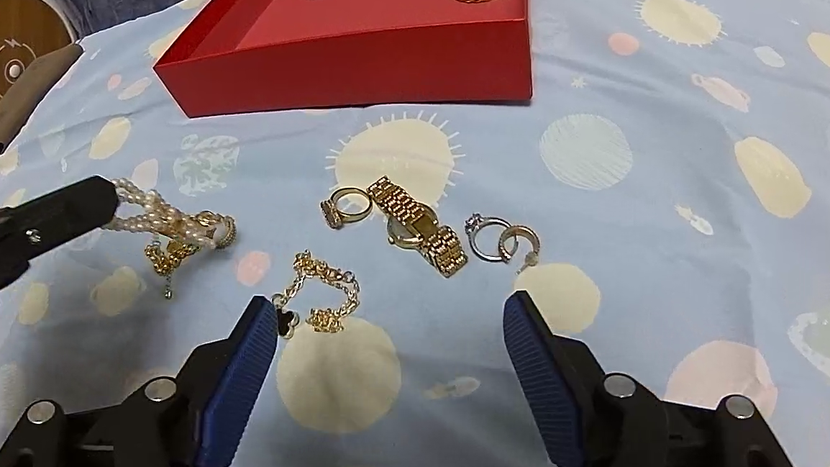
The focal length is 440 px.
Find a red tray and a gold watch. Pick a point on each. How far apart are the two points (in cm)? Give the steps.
Red tray: pixel (351, 70), depth ~ 23.2 cm
Gold watch: pixel (423, 224), depth ~ 19.4 cm
Difference across the image ~ 8.6 cm
Depth difference = 23.2 - 19.4 = 3.8 cm
Total distance = sqrt(difference across the image**2 + depth difference**2) = sqrt(8.6**2 + 3.8**2) = 9.4 cm
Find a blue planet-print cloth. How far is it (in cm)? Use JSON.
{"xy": [710, 120], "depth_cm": 18.4}
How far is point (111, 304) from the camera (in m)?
0.209
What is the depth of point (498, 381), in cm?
14.4
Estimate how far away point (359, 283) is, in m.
0.185
